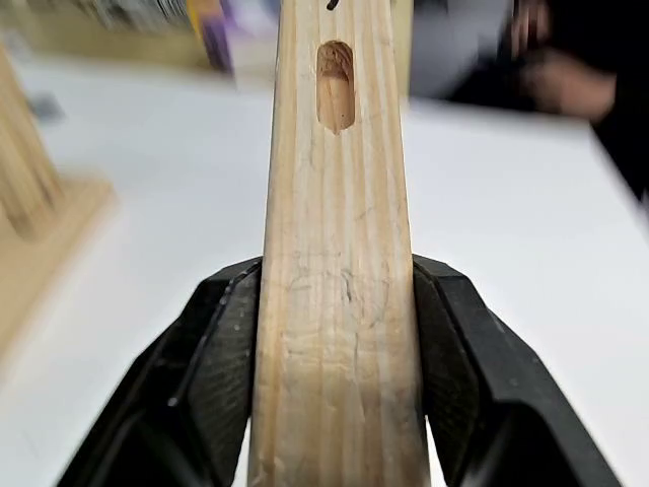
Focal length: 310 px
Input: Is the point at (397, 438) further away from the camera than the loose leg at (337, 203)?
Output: no
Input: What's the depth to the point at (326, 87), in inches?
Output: 4.3 inches
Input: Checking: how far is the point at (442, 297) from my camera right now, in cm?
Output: 6.5 centimeters
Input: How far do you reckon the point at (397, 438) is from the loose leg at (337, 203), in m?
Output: 0.061 meters
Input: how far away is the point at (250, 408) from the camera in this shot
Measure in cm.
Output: 7.4 centimeters
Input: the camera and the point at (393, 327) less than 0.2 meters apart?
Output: yes
